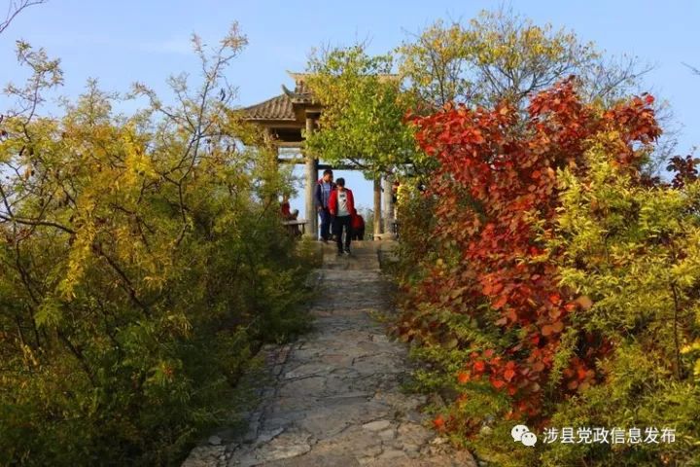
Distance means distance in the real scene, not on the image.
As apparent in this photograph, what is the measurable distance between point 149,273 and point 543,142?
2.60 meters

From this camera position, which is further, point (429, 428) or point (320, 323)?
point (320, 323)

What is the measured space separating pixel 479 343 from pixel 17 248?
2600 mm

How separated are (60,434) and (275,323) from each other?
3.31m

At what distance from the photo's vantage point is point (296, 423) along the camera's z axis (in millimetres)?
4273

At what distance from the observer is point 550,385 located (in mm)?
3402

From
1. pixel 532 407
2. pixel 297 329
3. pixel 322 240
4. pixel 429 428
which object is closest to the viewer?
pixel 532 407

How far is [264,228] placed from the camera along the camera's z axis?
715 centimetres

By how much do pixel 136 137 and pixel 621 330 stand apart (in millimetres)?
3273

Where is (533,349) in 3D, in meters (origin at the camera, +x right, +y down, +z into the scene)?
(0.97, 0.62, 3.53)

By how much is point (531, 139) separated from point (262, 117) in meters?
12.6

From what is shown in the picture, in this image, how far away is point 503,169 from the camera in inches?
174

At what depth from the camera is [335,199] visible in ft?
37.0

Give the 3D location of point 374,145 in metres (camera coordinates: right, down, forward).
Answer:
(0.48, -1.72, 13.01)

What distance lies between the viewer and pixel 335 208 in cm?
1130

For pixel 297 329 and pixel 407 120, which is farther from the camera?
pixel 297 329

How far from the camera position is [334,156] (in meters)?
13.8

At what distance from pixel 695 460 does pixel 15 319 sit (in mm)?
3447

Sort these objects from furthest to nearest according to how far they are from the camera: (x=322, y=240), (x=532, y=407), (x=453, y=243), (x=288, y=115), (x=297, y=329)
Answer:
(x=288, y=115) → (x=322, y=240) → (x=297, y=329) → (x=453, y=243) → (x=532, y=407)

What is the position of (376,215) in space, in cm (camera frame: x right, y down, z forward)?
(75, -51, 1880)

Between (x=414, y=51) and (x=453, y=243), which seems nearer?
(x=453, y=243)

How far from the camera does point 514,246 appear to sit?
394 centimetres

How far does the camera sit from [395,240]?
14258 millimetres
